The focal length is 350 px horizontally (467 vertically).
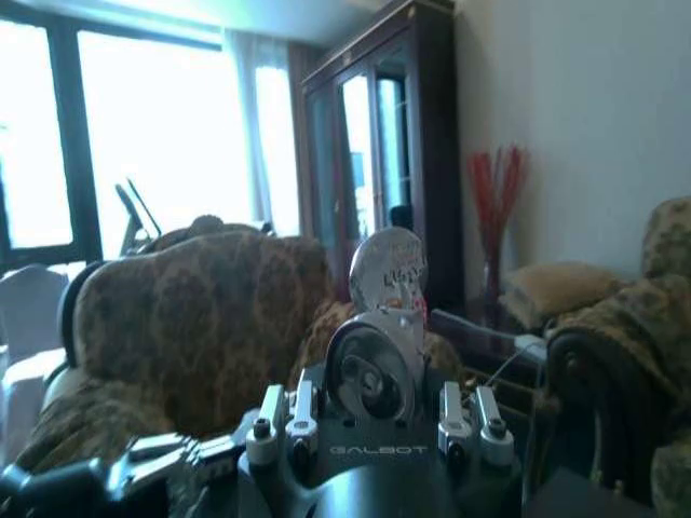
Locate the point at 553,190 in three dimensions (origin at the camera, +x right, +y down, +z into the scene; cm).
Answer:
(123.0, -33.3, 210.8)

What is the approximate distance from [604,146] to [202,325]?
6.931ft

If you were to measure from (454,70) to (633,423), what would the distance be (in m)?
2.038

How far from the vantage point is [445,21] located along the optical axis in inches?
98.05

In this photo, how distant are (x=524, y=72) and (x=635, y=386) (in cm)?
162.3

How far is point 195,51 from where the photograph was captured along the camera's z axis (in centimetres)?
353.6

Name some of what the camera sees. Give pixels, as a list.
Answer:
- can (380, 323)

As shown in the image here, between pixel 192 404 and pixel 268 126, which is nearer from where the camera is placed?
pixel 192 404

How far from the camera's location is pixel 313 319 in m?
1.509

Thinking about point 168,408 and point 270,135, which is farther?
point 270,135

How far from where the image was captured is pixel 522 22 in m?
2.175

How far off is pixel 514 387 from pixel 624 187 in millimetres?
1063

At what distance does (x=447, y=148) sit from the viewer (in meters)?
2.532

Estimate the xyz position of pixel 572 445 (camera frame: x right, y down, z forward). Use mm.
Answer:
(838, 511, 1306)

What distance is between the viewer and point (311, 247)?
1.657 m

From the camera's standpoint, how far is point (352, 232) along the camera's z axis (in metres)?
3.169

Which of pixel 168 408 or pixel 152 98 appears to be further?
pixel 152 98

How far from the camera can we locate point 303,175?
3673 millimetres
